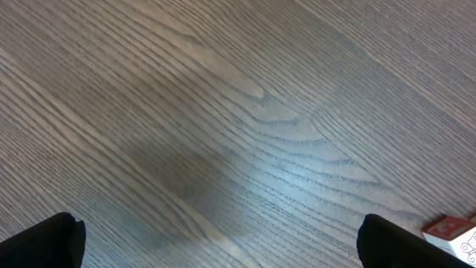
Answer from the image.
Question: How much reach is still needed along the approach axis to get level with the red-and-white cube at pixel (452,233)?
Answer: Around 0.094 m.

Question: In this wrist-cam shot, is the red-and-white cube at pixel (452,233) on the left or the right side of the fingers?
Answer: Right.

